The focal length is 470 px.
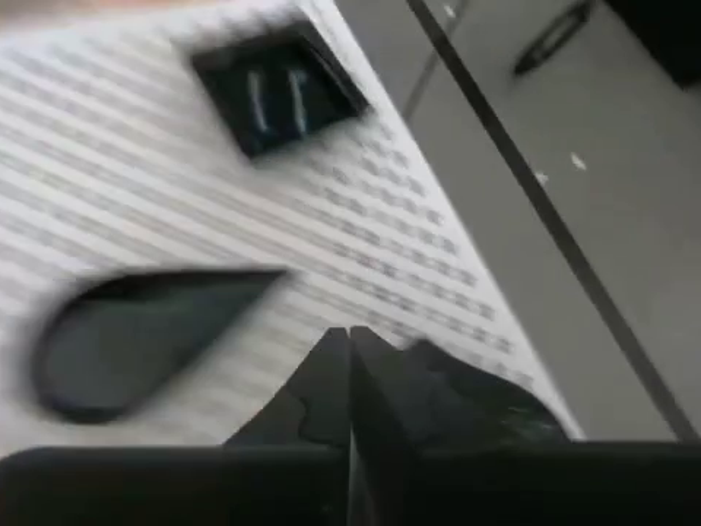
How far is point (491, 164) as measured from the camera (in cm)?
155.7

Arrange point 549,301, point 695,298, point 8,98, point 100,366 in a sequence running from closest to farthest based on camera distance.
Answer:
point 100,366, point 8,98, point 549,301, point 695,298

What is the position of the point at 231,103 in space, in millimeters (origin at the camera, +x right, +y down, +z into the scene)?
(-51, -69, 200)

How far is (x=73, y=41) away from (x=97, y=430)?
169mm

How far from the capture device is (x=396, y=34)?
1.67m

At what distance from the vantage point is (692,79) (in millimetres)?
1937

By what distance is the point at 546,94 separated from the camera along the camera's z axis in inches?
68.58

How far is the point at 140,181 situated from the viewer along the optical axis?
189mm

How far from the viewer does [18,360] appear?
6.14 inches

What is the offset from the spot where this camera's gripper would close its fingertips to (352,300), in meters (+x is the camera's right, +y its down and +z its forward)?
(0.000, -0.004, 0.087)

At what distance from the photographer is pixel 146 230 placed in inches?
7.21

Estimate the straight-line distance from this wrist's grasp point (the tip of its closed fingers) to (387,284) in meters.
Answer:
0.10

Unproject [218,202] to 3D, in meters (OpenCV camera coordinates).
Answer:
(-0.056, -0.026, 0.196)

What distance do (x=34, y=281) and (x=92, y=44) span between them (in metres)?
0.11

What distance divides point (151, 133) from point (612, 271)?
1598mm

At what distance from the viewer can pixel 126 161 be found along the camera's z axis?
190mm

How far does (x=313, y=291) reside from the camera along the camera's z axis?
0.19 meters

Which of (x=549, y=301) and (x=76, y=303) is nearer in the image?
(x=76, y=303)

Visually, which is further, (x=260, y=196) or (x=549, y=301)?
(x=549, y=301)

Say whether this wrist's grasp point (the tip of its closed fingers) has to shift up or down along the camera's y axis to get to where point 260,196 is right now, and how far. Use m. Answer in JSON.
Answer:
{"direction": "up", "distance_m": 0.048}

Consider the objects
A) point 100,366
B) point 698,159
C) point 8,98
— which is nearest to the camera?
point 100,366

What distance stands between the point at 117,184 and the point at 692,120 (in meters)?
2.23

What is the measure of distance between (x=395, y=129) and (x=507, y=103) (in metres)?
1.61

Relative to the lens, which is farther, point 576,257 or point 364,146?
point 576,257

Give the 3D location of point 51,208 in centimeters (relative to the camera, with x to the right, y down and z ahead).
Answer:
(-11.7, -2.2, 17.5)

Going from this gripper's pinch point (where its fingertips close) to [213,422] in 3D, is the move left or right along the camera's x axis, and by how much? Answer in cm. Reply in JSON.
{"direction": "left", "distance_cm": 4.9}

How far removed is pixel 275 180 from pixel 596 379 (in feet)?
4.64
